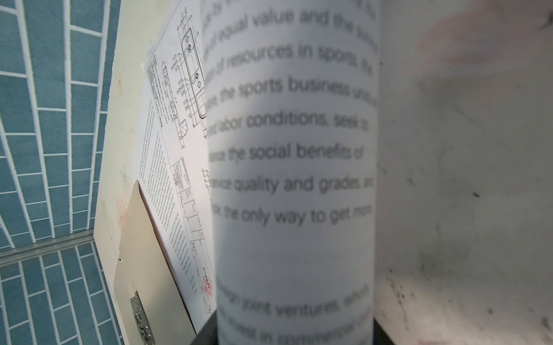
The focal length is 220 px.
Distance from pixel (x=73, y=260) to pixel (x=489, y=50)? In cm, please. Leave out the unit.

105.7

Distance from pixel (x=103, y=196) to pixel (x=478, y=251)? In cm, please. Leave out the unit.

69.5

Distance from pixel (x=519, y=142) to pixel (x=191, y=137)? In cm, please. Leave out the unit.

22.6

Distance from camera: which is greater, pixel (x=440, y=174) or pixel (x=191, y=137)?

pixel (x=191, y=137)

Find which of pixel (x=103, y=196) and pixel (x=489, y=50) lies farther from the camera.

pixel (x=103, y=196)

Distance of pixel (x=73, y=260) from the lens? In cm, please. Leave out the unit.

74.2

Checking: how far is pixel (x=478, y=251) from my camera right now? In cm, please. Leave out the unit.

7.9

